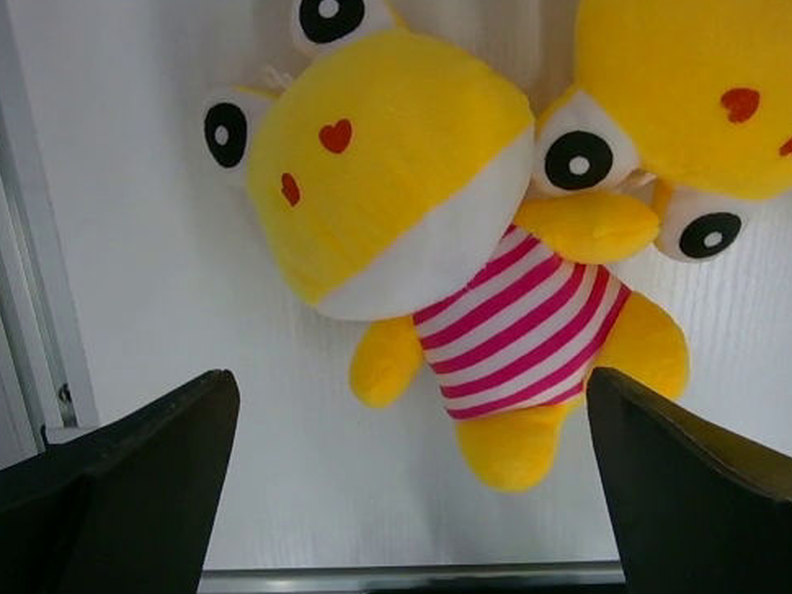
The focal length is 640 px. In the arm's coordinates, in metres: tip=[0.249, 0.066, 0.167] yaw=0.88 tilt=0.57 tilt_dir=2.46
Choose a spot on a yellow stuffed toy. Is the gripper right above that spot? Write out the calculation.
Yellow stuffed toy: pixel (387, 164)
Where the gripper would land: (413, 291)
Gap right in the image ~ -0.008 m
Gap up in the image ~ 0.045 m
Image right, in the arm's axes = (cos(yaw), sin(yaw)) = (cos(0.88), sin(0.88)) = (0.637, 0.771)
Image up, in the arm's axes = (-sin(yaw), cos(yaw)) = (-0.771, 0.637)
Move = gap right * image right + gap up * image up = -0.008 * (0.637, 0.771) + 0.045 * (-0.771, 0.637) = (-0.040, 0.022) m
Target = tip + move = (0.249, 0.066) + (-0.040, 0.022) = (0.209, 0.088) m
Length of the move = sqrt((-0.040)**2 + 0.022**2) = 0.046 m
Lined up (within 0.02 m)? 0.046 >= 0.02, so no
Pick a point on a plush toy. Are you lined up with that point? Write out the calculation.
Plush toy: pixel (743, 35)
Where the gripper would land: (413, 291)
Gap right in the image ~ 0.098 m
Gap up in the image ~ 0.082 m
Image right, in the arm's axes = (cos(yaw), sin(yaw)) = (cos(0.88), sin(0.88)) = (0.637, 0.771)
Image up, in the arm's axes = (-sin(yaw), cos(yaw)) = (-0.771, 0.637)
Move = gap right * image right + gap up * image up = 0.098 * (0.637, 0.771) + 0.082 * (-0.771, 0.637) = (-0.001, 0.128) m
Target = tip + move = (0.249, 0.066) + (-0.001, 0.128) = (0.248, 0.194) m
Length of the move = sqrt((-0.001)**2 + 0.128**2) = 0.128 m
Lined up (within 0.02 m)? 0.128 >= 0.02, so no
